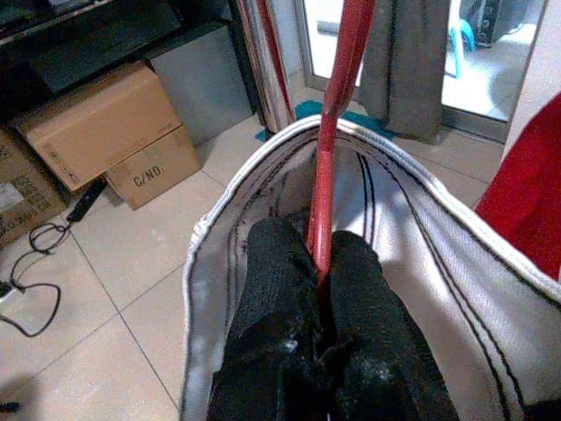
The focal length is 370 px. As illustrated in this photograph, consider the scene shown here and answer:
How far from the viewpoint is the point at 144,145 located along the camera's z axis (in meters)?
1.228

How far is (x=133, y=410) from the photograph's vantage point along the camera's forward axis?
86.0 centimetres

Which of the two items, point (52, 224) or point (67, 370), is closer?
point (67, 370)

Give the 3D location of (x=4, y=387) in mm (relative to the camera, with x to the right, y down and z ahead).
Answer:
(-730, 466, 974)

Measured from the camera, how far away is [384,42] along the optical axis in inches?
41.03

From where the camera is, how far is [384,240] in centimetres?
11.6

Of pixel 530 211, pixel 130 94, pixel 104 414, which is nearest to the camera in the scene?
pixel 530 211

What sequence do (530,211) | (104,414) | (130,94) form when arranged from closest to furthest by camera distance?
1. (530,211)
2. (104,414)
3. (130,94)

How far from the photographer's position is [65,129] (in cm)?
107.5

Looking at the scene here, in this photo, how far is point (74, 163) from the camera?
44.55 inches

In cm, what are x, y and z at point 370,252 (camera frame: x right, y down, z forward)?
(2.0, 0.9, 8.1)

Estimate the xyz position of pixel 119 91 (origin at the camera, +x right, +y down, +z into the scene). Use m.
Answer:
(-0.500, -0.370, 1.132)

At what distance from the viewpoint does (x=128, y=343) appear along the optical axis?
969 mm

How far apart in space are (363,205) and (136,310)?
1050mm

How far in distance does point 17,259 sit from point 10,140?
0.418m

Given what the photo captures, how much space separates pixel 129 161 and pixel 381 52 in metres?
0.873

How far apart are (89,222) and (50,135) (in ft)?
1.278

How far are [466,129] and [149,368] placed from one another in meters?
1.201

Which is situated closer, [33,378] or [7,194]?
[33,378]

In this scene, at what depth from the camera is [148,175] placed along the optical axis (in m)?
1.286

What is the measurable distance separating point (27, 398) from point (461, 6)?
5.075 feet

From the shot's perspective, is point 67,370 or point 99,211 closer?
point 67,370

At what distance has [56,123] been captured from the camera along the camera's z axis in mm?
1085
